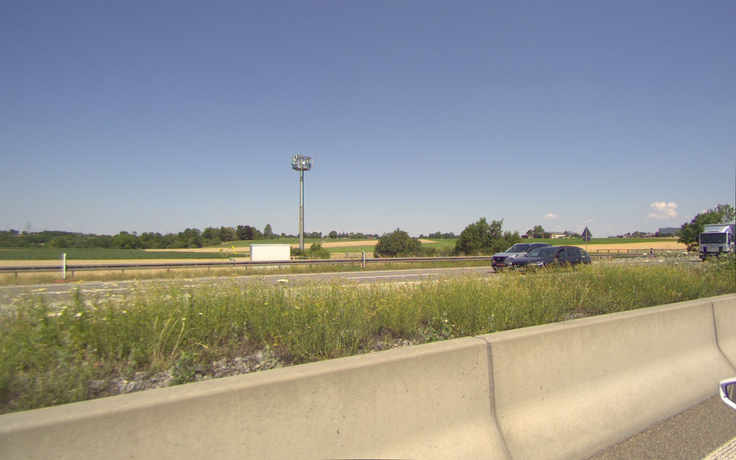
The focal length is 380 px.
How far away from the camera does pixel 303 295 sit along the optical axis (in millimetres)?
3871

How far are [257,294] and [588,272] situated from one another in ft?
18.3

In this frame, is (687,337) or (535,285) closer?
(687,337)

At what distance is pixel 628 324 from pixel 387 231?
7431 cm

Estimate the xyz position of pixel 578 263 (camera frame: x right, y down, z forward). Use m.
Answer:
(4.24, 0.61, 7.70)

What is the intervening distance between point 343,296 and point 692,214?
80438 millimetres

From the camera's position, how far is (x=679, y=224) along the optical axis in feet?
214

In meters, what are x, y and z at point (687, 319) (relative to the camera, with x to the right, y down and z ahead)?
(3.32, 0.87, 3.96)

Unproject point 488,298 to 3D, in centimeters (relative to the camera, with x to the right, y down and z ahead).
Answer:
(118, 63, 381)

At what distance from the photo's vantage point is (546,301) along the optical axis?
13.2 ft

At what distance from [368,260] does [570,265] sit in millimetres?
18981

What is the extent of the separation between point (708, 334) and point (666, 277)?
5.52 ft

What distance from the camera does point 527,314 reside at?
3922 millimetres

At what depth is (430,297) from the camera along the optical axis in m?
3.91

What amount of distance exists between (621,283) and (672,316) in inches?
89.1

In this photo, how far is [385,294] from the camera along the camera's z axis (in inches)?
157

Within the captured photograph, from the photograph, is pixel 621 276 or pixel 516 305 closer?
pixel 516 305

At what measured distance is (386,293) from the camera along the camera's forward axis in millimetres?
4227

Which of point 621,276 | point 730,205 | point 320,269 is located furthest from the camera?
point 730,205

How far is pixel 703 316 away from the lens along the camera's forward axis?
4.20 metres

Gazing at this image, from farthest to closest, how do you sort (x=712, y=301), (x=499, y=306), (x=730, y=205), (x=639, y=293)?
(x=730, y=205), (x=639, y=293), (x=712, y=301), (x=499, y=306)

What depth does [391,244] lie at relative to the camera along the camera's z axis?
74.2m
